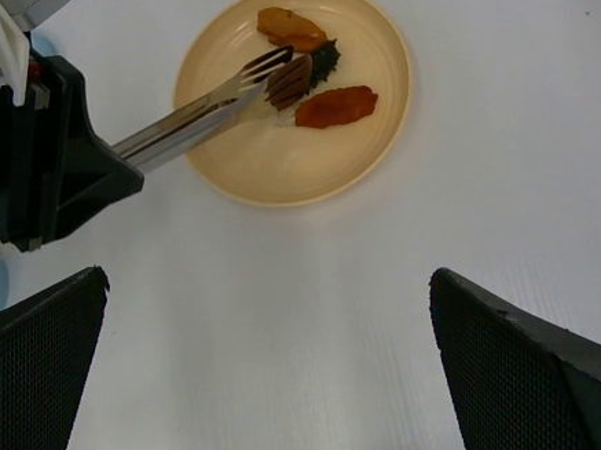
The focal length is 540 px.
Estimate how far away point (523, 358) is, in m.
0.092
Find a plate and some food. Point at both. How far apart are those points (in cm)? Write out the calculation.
Plate: at (271, 161), depth ≈ 44.9 cm
Food: at (345, 105), depth ≈ 43.0 cm
Difference in the image plane ≈ 7.4 cm
Depth difference = 44.9 - 43.0 = 1.9 cm
Straight-line distance = sqrt(difference in the image plane^2 + depth difference^2) = sqrt(7.4^2 + 1.9^2) = 7.6 cm
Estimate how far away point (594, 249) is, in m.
0.373
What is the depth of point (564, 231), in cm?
38.1
